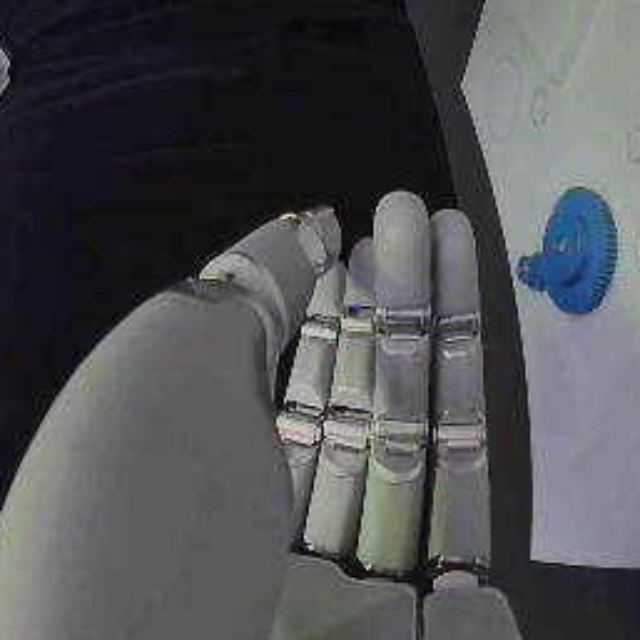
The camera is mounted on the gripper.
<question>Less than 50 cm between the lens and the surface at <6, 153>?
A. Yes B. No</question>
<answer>B.</answer>
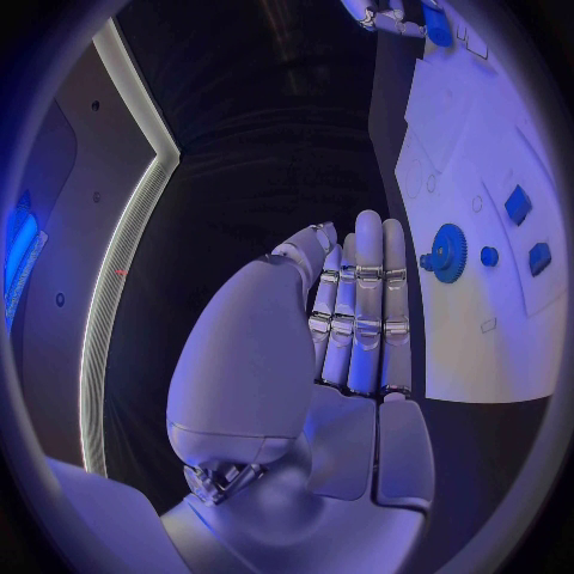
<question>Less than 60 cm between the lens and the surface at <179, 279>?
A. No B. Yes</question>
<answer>A.</answer>
